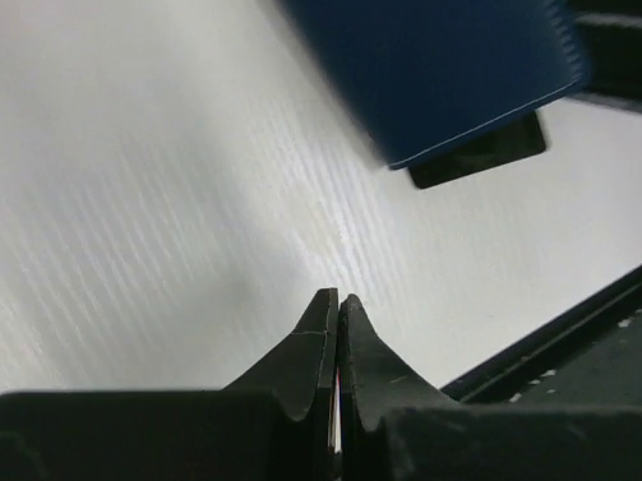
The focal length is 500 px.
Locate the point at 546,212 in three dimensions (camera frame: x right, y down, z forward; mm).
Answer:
(107, -13, 232)

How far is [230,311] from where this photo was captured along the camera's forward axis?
181 mm

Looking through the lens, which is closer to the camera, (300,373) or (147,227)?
(300,373)

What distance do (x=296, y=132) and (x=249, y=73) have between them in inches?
1.04

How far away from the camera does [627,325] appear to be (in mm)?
256

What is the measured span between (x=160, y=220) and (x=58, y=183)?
1.30 inches

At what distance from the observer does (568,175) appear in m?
0.236

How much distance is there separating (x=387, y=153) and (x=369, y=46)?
0.125 ft

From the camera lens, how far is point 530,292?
0.761ft

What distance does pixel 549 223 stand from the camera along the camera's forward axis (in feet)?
0.765

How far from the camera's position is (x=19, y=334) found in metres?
0.158

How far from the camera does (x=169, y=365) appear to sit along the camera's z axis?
0.175 m

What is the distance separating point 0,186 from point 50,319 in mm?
44

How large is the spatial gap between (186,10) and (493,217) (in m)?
0.149

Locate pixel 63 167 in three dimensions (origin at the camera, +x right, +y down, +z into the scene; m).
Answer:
(-0.082, -0.023, 0.159)

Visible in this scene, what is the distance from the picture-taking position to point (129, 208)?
167 mm

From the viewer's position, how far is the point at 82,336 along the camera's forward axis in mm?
164

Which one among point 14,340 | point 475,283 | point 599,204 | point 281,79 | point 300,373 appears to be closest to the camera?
point 300,373

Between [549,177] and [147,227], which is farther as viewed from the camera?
[549,177]

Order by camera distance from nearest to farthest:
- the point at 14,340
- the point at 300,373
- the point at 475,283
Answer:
1. the point at 300,373
2. the point at 14,340
3. the point at 475,283

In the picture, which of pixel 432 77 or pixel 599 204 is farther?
pixel 599 204

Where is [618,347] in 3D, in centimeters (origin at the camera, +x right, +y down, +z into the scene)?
(15.5, 5.6, 25.4)

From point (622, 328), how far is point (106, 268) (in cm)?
24.7
